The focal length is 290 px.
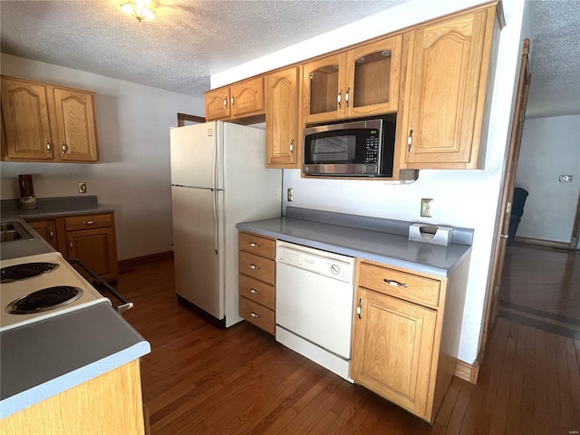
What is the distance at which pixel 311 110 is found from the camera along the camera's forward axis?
208 centimetres

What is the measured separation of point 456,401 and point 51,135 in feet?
13.1

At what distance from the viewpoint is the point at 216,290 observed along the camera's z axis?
94.6 inches

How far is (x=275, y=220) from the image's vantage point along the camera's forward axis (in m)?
2.55

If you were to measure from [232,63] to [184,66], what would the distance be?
0.52 m

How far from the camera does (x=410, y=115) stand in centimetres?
162

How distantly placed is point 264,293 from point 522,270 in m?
3.81

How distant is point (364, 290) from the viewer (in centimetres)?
163

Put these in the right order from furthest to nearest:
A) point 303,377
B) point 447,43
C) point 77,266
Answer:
point 77,266 → point 303,377 → point 447,43

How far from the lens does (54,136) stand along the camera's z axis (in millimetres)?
2883

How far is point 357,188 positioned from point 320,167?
0.44m

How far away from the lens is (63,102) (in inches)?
114

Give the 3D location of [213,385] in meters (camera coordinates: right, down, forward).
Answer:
(-0.48, 1.05, 1.81)

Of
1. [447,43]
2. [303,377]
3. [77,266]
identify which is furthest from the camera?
[77,266]

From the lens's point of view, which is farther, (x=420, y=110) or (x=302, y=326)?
(x=302, y=326)

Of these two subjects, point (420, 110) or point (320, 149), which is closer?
point (420, 110)

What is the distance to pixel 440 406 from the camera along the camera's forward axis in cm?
166

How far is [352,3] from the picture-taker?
1855 mm

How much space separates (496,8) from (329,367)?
2.14m

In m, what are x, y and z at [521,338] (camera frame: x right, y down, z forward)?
(1.87, 0.98, 2.35)

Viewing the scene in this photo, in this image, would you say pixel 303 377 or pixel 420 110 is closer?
pixel 420 110

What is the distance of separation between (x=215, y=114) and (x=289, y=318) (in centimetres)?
205

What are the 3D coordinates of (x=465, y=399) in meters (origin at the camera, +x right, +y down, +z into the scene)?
(1.05, 1.08, 1.73)
